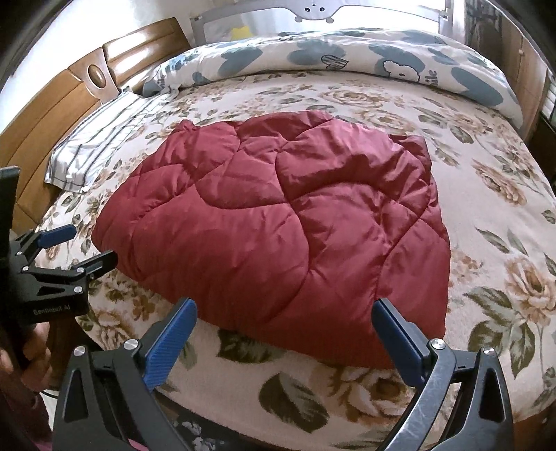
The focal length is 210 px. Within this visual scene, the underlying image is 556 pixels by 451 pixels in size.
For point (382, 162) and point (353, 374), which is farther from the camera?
point (382, 162)

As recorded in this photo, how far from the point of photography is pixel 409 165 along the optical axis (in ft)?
0.732

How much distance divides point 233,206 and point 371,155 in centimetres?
16.3

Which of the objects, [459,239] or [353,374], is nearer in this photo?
[353,374]

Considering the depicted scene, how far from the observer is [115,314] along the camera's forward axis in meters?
0.255

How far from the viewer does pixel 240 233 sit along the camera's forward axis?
0.185m

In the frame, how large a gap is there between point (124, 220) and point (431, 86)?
1.039 m

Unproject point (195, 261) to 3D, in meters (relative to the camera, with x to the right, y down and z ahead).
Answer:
(-0.078, 0.020, 0.180)

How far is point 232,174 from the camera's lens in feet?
0.739

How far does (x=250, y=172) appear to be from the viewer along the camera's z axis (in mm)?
223

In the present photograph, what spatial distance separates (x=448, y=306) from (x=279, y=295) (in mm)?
212

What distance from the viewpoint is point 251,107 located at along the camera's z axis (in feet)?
1.774

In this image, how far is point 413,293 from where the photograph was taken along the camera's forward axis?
0.153 m

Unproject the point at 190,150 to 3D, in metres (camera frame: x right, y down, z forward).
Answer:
(-0.140, -0.135, 0.286)

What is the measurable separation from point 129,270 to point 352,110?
57.5cm

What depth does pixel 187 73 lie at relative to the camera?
0.766 m

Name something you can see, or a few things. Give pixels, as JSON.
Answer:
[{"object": "wooden headboard", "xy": [52, 114]}]
